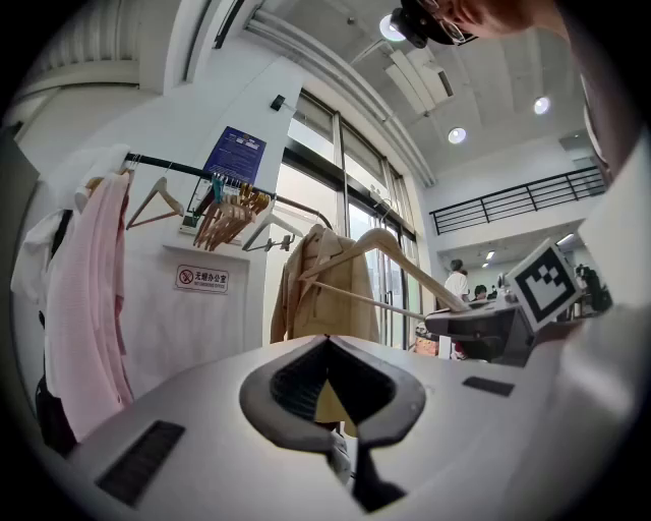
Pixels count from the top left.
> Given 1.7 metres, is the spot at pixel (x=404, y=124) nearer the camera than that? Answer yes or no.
no
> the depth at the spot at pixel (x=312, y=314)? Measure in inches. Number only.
20.9
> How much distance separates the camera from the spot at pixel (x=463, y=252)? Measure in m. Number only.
3.655
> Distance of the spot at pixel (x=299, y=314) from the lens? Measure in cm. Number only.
54.5
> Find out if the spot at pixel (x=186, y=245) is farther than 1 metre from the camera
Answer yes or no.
no
